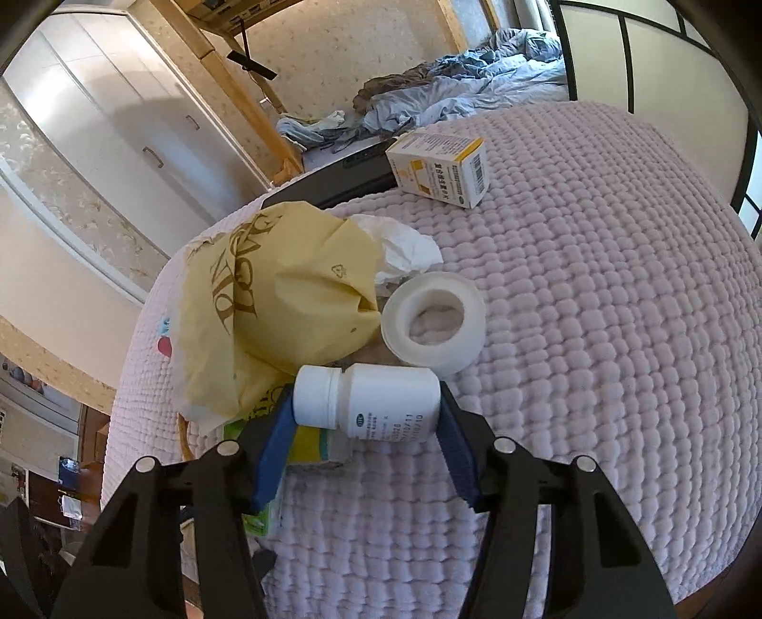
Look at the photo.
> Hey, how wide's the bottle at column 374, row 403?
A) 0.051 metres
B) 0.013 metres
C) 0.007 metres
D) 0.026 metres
D
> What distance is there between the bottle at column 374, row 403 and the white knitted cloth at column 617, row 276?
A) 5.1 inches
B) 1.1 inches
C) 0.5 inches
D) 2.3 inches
A
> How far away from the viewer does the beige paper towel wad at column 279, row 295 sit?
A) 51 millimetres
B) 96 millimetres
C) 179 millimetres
B
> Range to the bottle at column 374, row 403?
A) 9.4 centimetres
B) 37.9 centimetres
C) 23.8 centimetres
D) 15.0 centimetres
A
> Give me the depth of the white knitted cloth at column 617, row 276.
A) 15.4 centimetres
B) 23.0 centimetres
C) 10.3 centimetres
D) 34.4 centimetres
C
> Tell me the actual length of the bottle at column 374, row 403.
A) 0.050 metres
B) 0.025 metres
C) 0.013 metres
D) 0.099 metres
A
